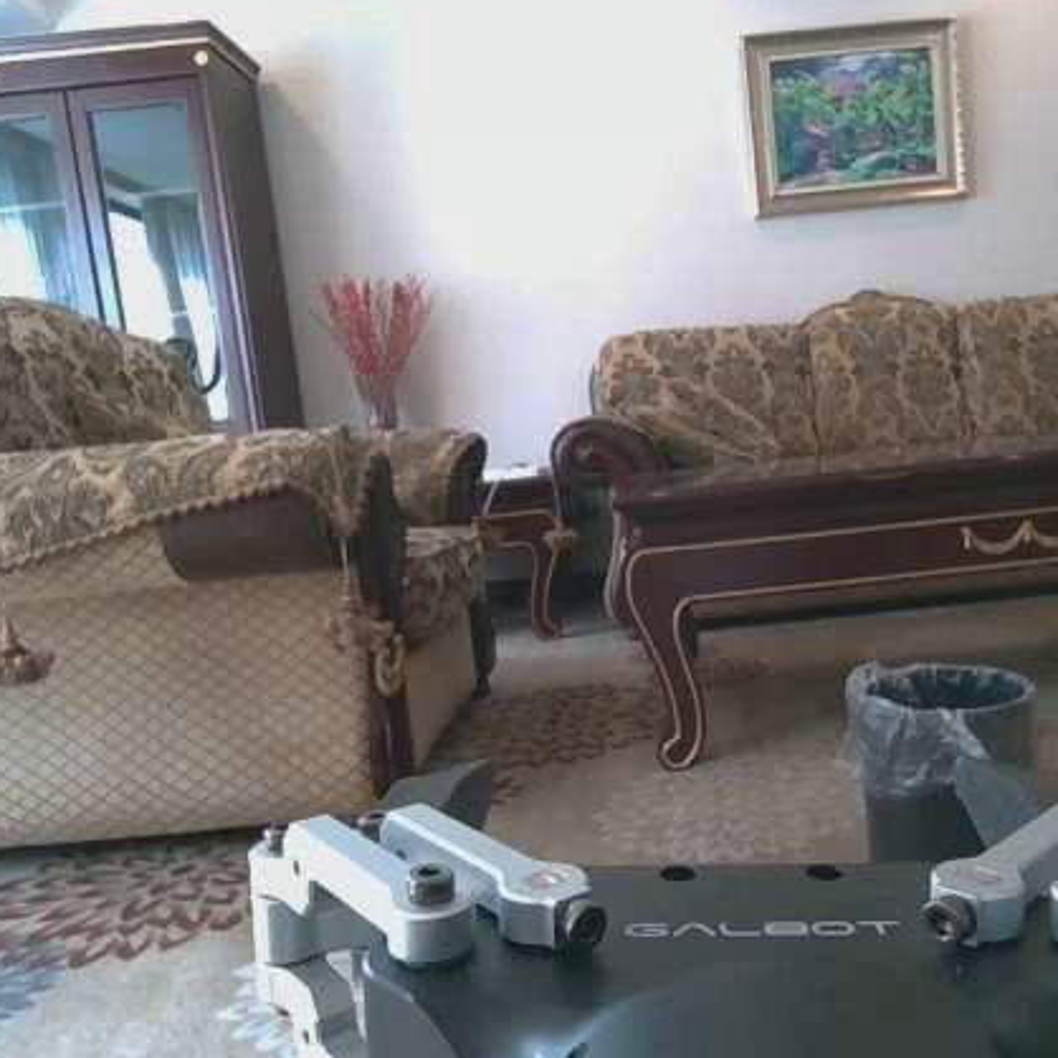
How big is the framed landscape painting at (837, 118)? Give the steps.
Real size ≈ 76.2 cm
Endpoints: (752, 126), (959, 107)
Apparent size = sqrt((959 - 752)^2 + (126 - 107)^2) = 208 px
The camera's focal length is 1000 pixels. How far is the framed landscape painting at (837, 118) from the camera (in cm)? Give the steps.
Distance from the camera = focal length * real size / apparent size = 1000 * 76.2 / 208 = 366.3 cm
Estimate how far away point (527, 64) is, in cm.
362.2
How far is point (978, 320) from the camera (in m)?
3.482
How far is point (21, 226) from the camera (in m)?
3.314
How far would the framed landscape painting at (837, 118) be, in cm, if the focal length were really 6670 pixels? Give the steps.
Distance from the camera = focal length * real size / apparent size = 6670 * 76.2 / 208 = 2443.5 cm
